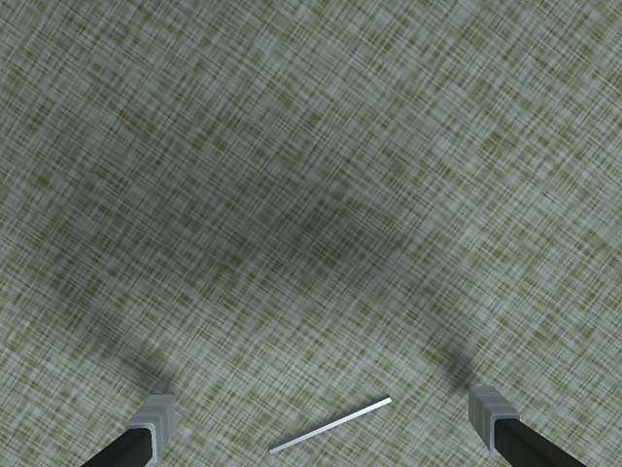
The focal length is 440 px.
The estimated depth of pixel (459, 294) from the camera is 0.17 m.
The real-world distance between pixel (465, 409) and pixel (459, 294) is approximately 0.05 m.
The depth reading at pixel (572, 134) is 0.16 m.
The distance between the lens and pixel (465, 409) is 0.17 m.
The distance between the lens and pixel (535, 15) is 0.16 m.
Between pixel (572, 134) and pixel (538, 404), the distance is 0.10 m.
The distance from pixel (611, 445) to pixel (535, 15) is 0.17 m.
